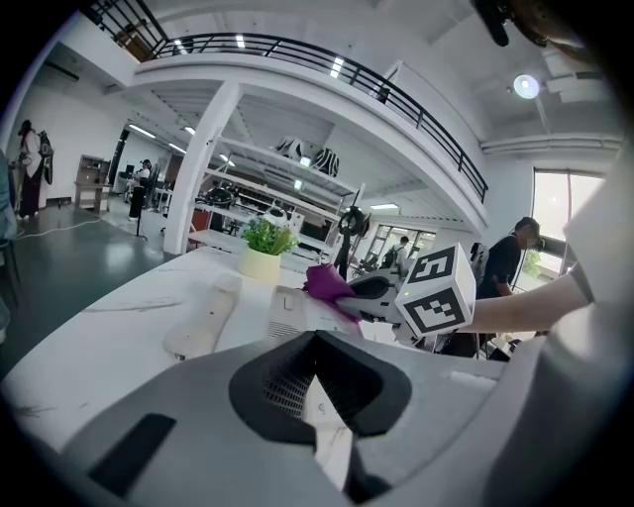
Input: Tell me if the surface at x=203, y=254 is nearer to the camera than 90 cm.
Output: Yes.
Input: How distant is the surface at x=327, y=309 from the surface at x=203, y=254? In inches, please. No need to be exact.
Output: roughly 17 in
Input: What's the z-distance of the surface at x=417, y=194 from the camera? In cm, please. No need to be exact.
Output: Close to 278 cm.
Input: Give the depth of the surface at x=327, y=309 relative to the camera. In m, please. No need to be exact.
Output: The surface at x=327, y=309 sits about 0.26 m away.
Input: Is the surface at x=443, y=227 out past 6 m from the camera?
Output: No.
